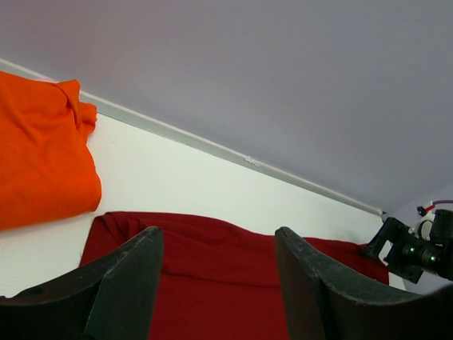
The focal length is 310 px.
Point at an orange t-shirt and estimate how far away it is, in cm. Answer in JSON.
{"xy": [34, 171], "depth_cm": 35.2}
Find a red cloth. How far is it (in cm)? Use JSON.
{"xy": [219, 331], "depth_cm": 45.0}
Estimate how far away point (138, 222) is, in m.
0.443
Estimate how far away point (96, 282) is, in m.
0.081
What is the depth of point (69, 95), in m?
0.395
